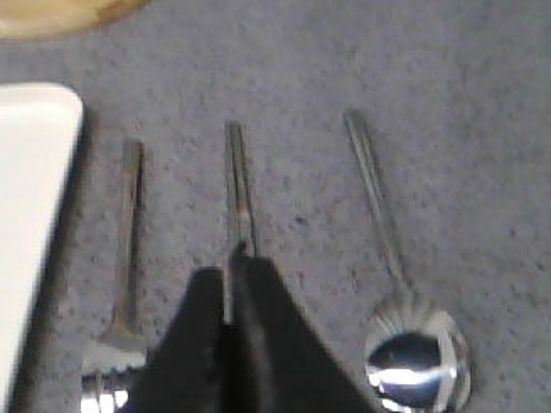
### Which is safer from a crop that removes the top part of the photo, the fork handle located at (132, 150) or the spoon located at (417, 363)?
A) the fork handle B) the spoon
B) the spoon

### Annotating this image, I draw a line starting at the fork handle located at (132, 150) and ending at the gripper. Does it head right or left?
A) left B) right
B) right

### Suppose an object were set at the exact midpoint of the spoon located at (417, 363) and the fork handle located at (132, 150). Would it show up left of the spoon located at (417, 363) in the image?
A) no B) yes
B) yes

